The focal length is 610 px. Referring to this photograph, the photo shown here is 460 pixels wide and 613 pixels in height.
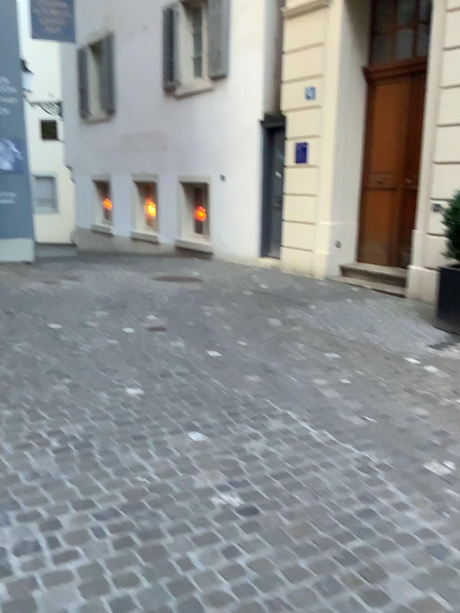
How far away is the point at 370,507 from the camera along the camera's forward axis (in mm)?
2567

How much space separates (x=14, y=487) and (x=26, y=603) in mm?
749

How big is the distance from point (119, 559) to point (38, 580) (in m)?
0.27

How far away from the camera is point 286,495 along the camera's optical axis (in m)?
2.58

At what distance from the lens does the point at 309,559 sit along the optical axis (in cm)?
217

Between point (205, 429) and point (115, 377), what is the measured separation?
91 cm

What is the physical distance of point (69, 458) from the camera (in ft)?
9.16

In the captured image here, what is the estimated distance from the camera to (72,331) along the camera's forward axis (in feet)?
15.8

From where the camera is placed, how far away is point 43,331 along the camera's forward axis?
4.73 metres

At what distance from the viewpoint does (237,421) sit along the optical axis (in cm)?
339

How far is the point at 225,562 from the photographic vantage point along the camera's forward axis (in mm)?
2088

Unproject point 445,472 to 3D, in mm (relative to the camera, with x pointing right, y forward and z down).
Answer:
(1048, 2967, 810)

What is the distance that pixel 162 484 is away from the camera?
8.56 feet

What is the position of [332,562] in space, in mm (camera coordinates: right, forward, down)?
(365, 2164, 910)

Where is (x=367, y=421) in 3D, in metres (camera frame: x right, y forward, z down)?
(0.81, 3.58, 0.67)
